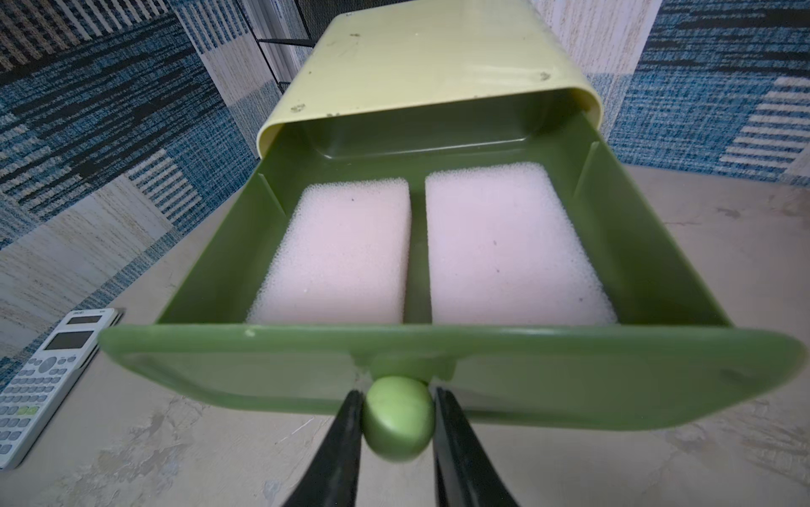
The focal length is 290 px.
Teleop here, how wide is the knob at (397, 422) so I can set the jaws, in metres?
0.021 metres.
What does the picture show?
A gripper is at the round knob of an open green drawer holding two white sponge blocks, with a calculator on the table to the left.
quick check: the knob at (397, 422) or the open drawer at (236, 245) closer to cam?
The knob.
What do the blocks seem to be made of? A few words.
White foam or sponge
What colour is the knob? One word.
Green
